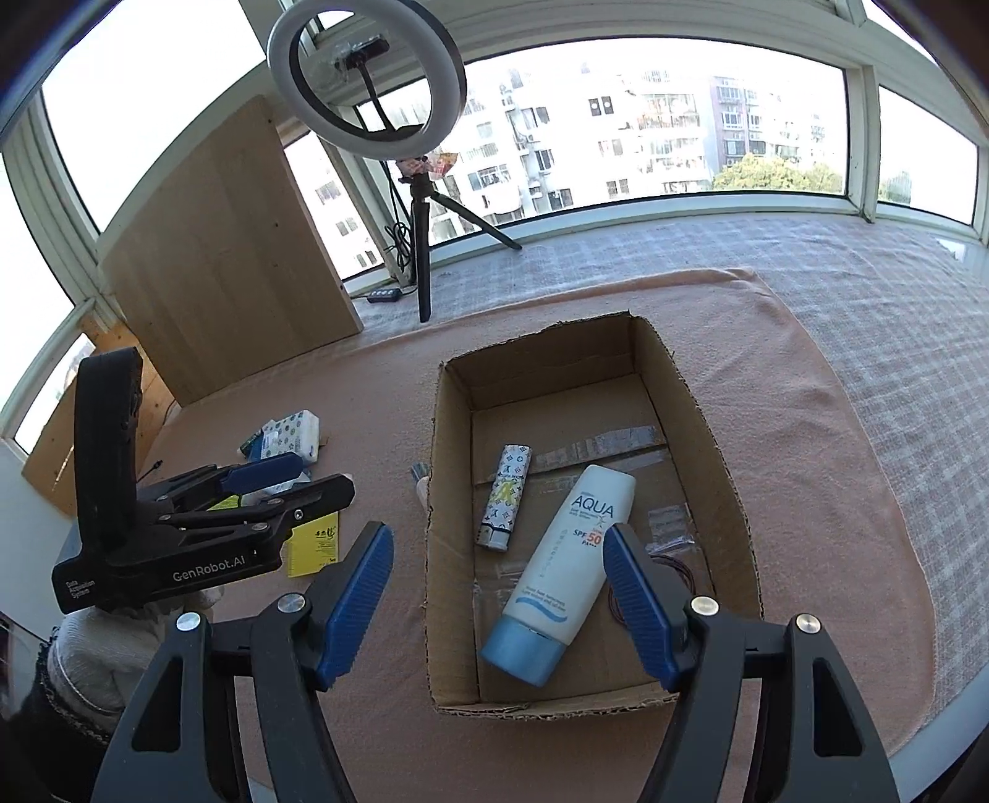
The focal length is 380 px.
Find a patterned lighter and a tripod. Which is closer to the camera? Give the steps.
Patterned lighter: at (504, 498), depth ~ 27.0 cm
Tripod: at (424, 248), depth ~ 44.7 cm
Depths: 27.0 < 44.7
Closer to the camera: patterned lighter
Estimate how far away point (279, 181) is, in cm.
37.2
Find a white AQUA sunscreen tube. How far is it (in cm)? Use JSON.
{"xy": [563, 569], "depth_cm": 20.5}
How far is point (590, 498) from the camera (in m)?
0.23
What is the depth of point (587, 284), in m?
0.43
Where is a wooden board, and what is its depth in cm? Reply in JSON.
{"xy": [229, 260], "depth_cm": 44.5}
